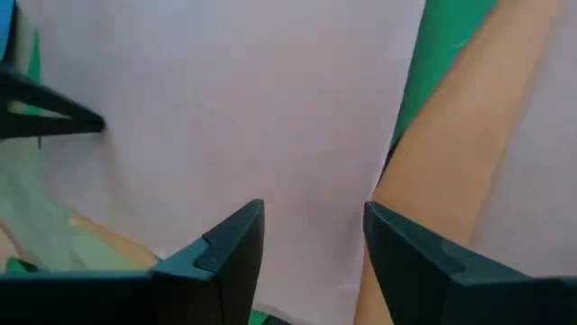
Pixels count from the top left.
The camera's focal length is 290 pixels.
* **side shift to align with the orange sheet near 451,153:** 4.5 cm right
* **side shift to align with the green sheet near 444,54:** 4.1 cm right
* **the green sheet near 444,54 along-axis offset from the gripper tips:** 0.9 cm
